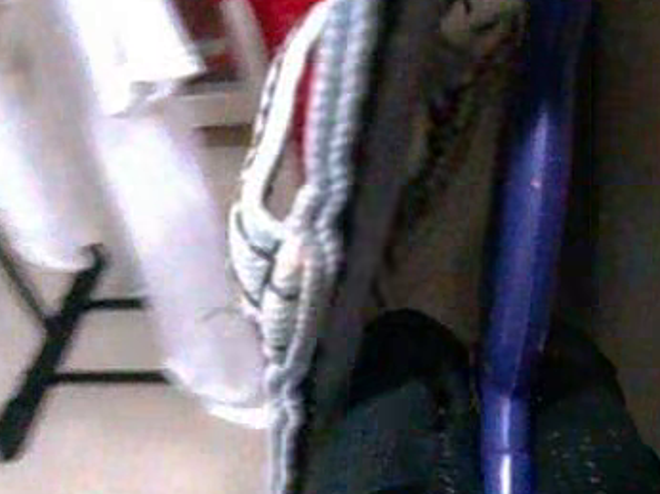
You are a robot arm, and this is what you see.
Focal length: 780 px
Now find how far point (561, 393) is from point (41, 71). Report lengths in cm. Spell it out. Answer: Eighty-one centimetres.
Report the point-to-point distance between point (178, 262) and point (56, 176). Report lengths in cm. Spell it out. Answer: Sixteen centimetres.
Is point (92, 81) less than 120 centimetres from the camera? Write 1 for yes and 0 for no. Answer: 1
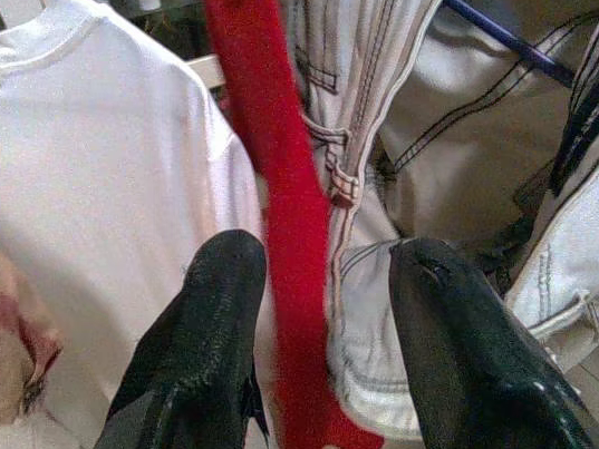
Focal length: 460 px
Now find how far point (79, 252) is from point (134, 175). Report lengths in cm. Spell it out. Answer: Eleven centimetres.
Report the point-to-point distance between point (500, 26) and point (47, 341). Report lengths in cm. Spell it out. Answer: Thirty-six centimetres.
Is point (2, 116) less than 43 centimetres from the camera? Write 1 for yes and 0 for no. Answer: 1
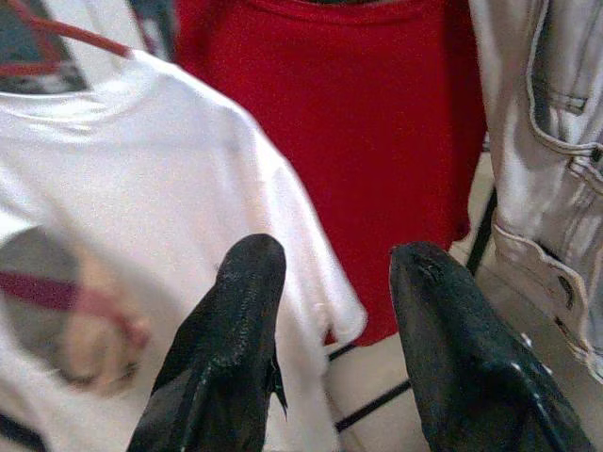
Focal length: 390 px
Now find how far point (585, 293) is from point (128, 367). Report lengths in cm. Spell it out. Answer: Forty centimetres.
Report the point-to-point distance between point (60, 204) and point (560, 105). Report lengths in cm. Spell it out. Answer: Forty-three centimetres.
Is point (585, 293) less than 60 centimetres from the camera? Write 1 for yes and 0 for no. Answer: 1
